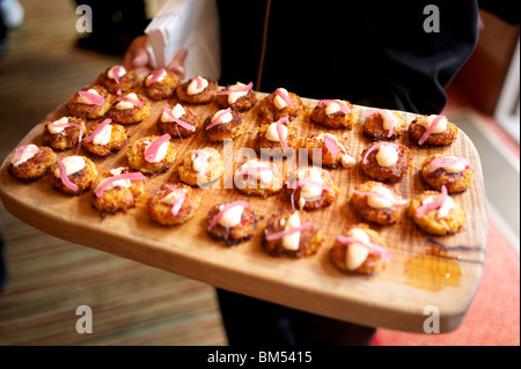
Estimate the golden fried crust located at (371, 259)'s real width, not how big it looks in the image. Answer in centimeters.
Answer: 4.8 cm
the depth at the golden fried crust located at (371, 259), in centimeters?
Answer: 55.4 cm
